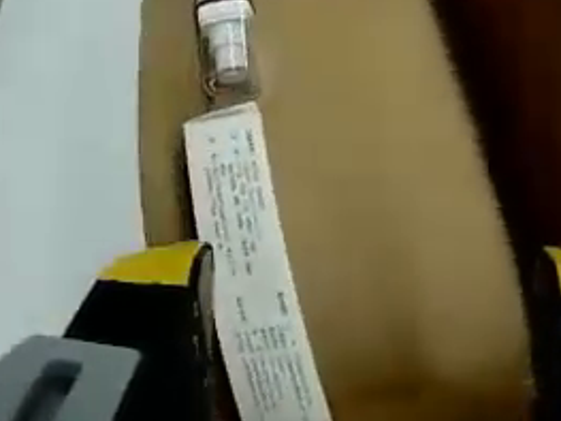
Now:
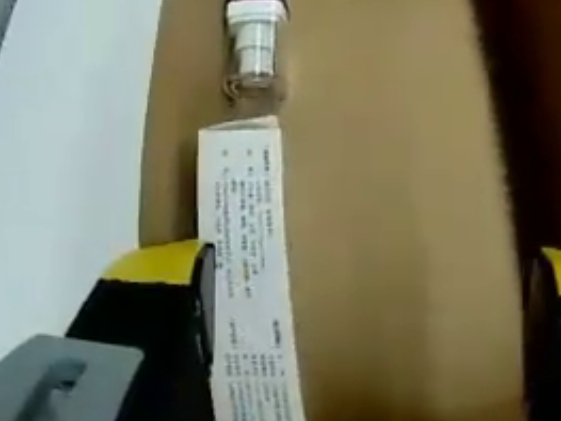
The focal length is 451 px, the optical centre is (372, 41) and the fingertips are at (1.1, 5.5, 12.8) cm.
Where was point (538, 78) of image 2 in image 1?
[496, 46]
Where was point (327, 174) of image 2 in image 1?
[308, 159]
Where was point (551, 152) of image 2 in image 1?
[518, 112]
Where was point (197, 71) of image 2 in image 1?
[177, 72]
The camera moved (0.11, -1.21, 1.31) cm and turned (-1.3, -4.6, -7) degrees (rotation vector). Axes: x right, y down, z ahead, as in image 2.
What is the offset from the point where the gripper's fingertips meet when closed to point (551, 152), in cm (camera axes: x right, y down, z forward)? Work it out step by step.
In image 1: (518, 112)
Lens distortion: too large to triangulate
Depth ≈ 18.4 cm
Right of the camera ≈ 7.9 cm
Down from the camera ≈ 4.9 cm
From the fingertips = (right, down, depth) - fingertips = (7.9, 4.9, 18.4) - (1.1, 5.5, 12.8) = (6.8, -0.6, 5.6) cm
Between the fingers? no
